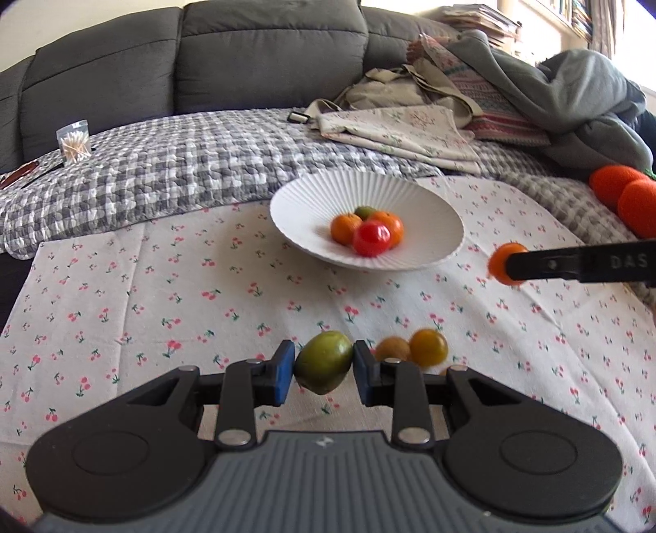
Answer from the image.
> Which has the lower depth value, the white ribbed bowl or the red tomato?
the red tomato
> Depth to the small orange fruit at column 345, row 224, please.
31.2 cm
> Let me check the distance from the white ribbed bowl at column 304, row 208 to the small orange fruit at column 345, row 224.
6.3 cm
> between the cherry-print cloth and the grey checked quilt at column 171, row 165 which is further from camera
the grey checked quilt
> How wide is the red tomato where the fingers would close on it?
3.7 cm
